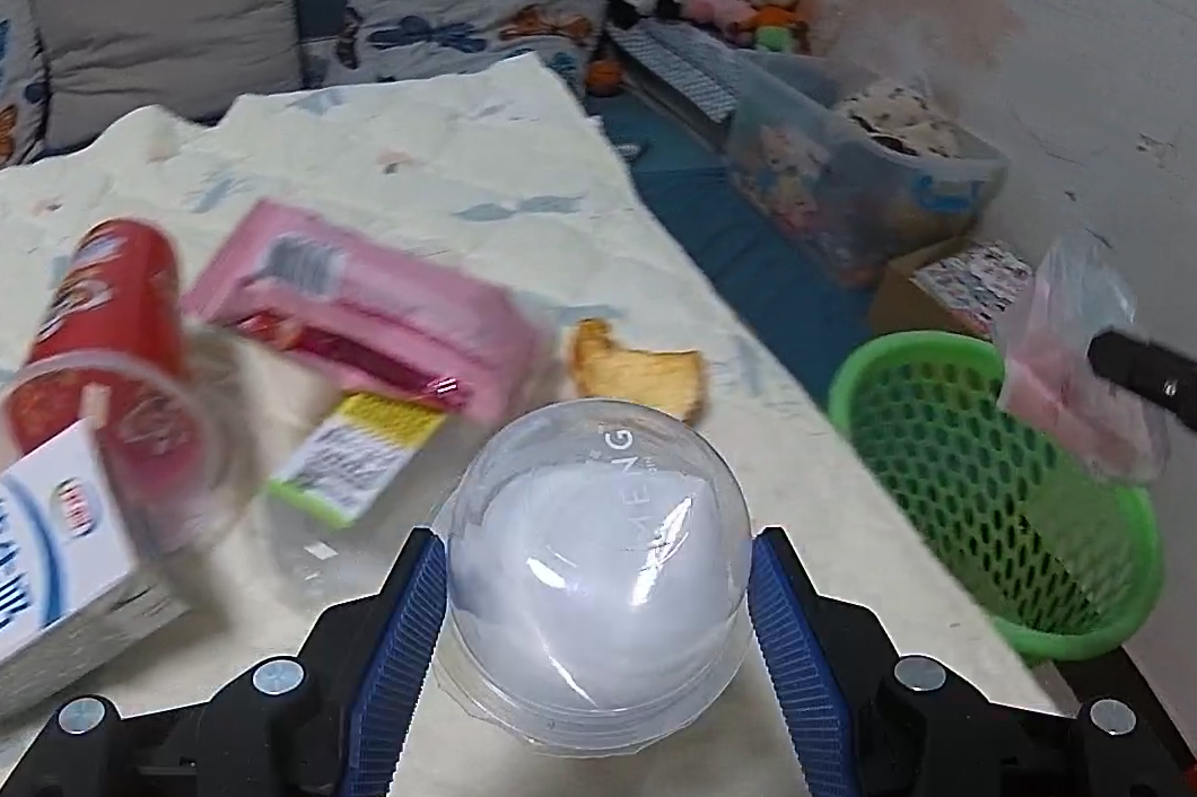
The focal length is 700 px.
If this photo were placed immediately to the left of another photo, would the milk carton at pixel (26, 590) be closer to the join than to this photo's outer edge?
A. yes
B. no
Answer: B
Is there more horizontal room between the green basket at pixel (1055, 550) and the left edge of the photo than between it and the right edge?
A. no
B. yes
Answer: B
